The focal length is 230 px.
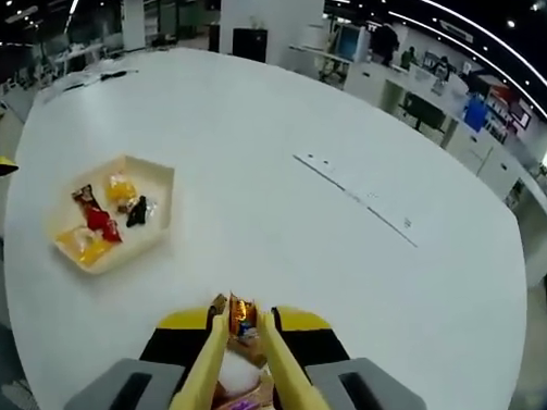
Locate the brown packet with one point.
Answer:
(240, 406)

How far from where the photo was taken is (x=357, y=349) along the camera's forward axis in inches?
8.44

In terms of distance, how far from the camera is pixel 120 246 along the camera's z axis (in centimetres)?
24.7

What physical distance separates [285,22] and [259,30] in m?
0.344

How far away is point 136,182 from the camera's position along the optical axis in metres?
0.329

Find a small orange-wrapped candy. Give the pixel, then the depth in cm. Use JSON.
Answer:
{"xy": [243, 315], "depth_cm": 11.0}

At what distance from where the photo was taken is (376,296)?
0.875ft

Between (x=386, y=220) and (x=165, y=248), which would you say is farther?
(x=386, y=220)

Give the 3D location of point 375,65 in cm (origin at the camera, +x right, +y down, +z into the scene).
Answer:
(114.9, -148.0, 197.6)

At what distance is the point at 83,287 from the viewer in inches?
7.83

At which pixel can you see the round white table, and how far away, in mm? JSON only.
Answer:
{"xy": [337, 245], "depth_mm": 316}

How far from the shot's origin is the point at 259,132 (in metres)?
0.504

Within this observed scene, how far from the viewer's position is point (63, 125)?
0.455 m

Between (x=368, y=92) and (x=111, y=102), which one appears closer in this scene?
(x=111, y=102)

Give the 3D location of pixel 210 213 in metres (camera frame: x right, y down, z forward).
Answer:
(-0.090, 0.012, 0.319)

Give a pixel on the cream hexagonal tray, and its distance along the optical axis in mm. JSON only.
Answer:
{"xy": [161, 171], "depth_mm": 325}

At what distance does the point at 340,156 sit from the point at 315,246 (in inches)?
10.15

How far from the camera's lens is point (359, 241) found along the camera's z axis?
12.84 inches

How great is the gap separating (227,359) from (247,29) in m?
2.896

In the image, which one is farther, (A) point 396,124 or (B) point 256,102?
(A) point 396,124

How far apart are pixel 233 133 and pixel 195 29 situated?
6.006m
